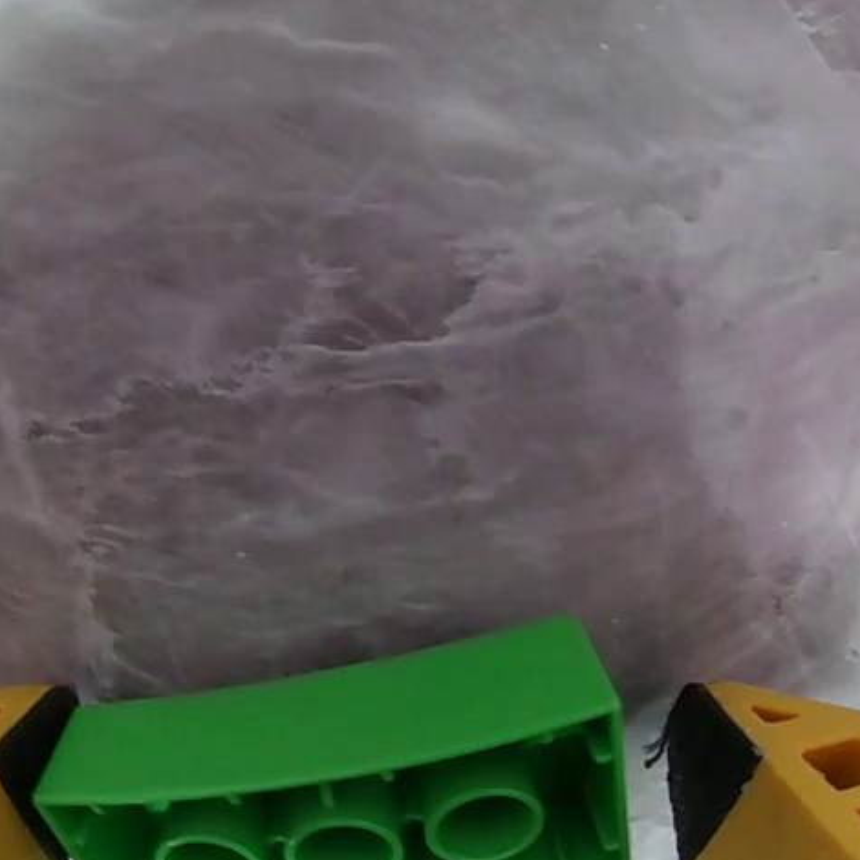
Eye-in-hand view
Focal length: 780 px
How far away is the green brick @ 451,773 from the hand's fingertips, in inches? 0.8
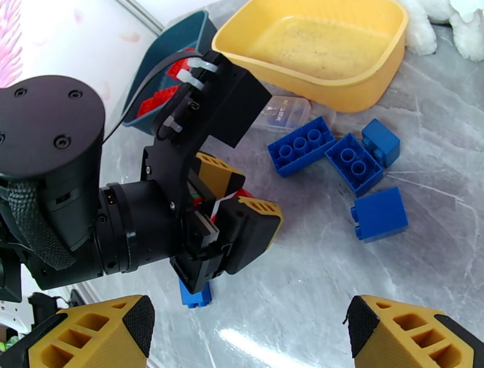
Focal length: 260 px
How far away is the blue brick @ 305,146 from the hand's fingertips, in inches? 6.9
